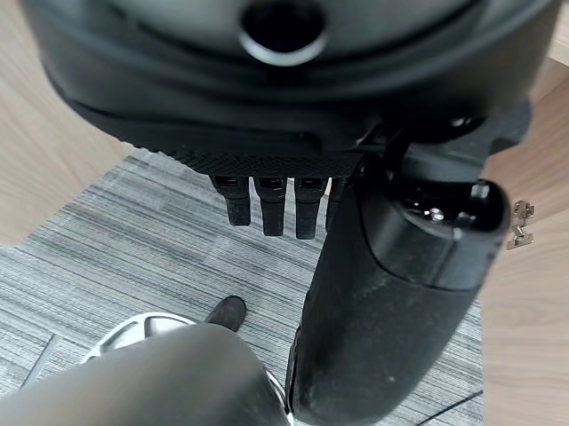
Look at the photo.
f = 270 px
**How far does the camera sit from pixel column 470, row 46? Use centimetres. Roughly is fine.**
4 centimetres

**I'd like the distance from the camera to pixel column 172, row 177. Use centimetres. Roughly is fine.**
64 centimetres

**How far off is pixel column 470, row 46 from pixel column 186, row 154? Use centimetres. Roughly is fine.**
7 centimetres

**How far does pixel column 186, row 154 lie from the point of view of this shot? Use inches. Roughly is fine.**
3 inches

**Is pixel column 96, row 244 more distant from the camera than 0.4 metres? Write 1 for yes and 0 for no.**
1

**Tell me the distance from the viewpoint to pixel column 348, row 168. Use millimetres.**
81 millimetres

